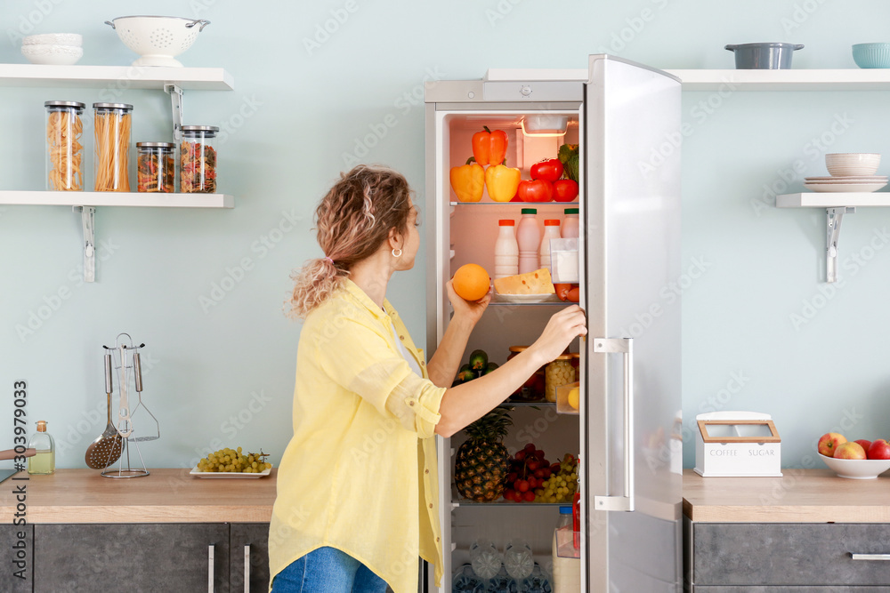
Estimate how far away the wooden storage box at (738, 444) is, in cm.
228.1
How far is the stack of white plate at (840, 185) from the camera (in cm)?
226.6
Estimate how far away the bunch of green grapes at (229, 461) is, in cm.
230.3
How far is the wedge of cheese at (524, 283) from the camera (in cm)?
209.6
